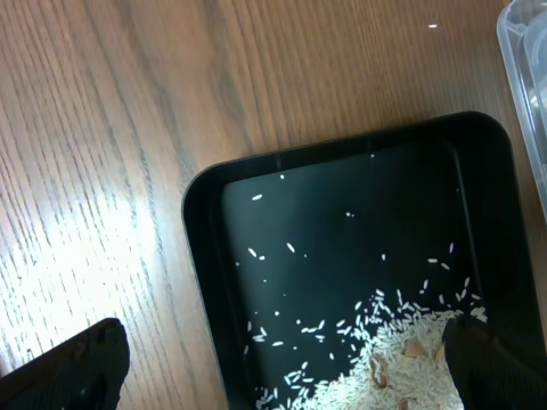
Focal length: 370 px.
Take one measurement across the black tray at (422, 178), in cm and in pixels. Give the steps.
Real size ≈ 19.1 cm
Opposite edges: (201, 289), (524, 229)
Size in the image = √((524 - 201)² + (289 - 229)²) = 329 px
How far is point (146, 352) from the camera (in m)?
0.234
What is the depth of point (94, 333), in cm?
8.3
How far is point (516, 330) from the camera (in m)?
0.232
